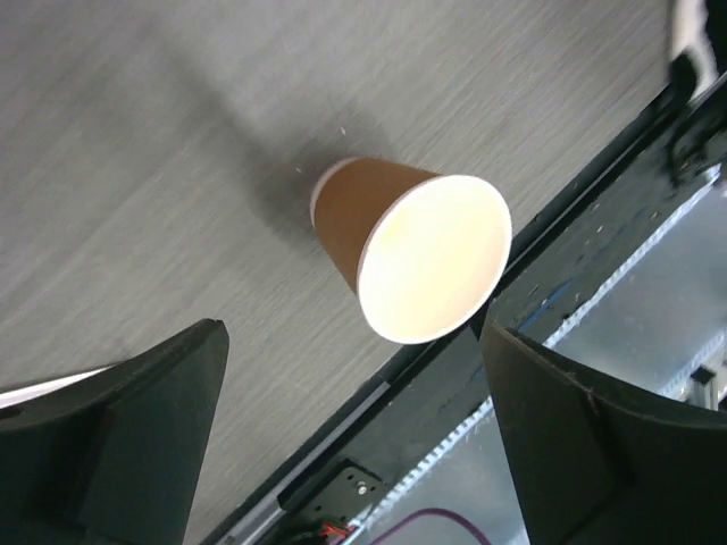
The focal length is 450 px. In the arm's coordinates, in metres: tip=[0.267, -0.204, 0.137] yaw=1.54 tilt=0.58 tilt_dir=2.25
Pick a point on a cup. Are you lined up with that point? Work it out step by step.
Cup: pixel (417, 239)
Where the gripper would land: (251, 205)
Error right in the image ≈ 0.050 m
Error up in the image ≈ 0.008 m, after correcting for the viewing angle (in raw pixels, the point is below the landing spot)
Image right, in the arm's axes = (cos(yaw), sin(yaw)) = (cos(1.54), sin(1.54)) = (0.031, 1.000)
Image up, in the arm's axes = (-sin(yaw), cos(yaw)) = (-1.000, 0.031)
Move = error right * image right + error up * image up = 0.050 * (0.031, 1.000) + 0.008 * (-1.000, 0.031) = (-0.006, 0.050) m
New position = tip + move = (0.267, -0.204) + (-0.006, 0.050) = (0.261, -0.154) m
Length of the move = sqrt((-0.006)^2 + 0.050^2) = 0.050 m
Lined up (within 0.02 m)? 0.050 >= 0.02, so no
